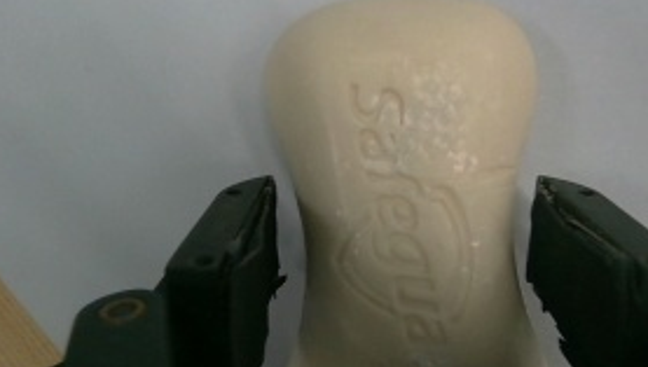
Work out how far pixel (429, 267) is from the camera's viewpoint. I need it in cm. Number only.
7.3
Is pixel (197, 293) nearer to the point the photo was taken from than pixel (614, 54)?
Yes
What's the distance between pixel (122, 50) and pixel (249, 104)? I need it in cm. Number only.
3.2
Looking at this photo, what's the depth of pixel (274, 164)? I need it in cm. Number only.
12.0
